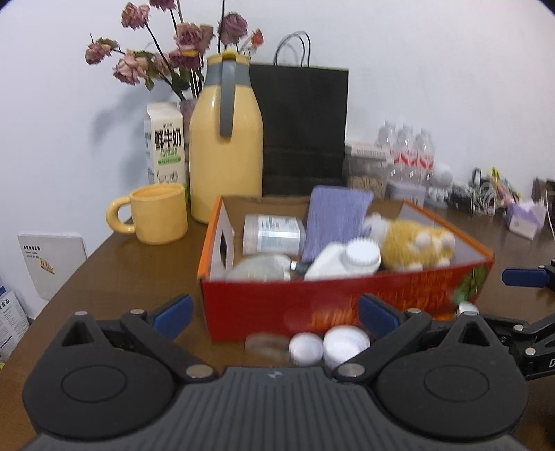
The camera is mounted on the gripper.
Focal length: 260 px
In the actual world, the dark brown wooden table seen at x=145, y=264 is how far from the point at x=59, y=270? I need it in inches. Round it. Tell me briefly.
My estimate is 32 in.
In the actual world, the point at x=442, y=122 is how far from the plain white wall seen at x=417, y=69? I need it in inches. Round it. Tell me briefly.
My estimate is 7 in.
In the actual world, the point at x=96, y=241 is how far from the point at x=239, y=143? I need it in inches. Round it. Tell me briefly.
My estimate is 26 in.
In the actual world, the point at x=171, y=205 is how far from the point at x=445, y=121? I need it in inches. Round it. Tell me briefly.
My estimate is 32 in.
Identify the one closer to the camera: the point at x=96, y=241 or the plain white wall seen at x=417, y=69. Tell me briefly.
That's the plain white wall seen at x=417, y=69.
How far off is the point at x=59, y=270 from whoever took this picture? I need it in inches. Round it. Tell me briefly.
Maybe 30 in.
At what distance from the camera does the dark brown wooden table seen at x=145, y=264 appear? I need it in inches. Round it. Tell me briefly.
Somewhere near 13 in.
So how much further back is the point at x=445, y=121 than the point at x=315, y=38, then? I need it in inches. Round it. Tell me briefly.
Roughly 4 in farther from the camera.
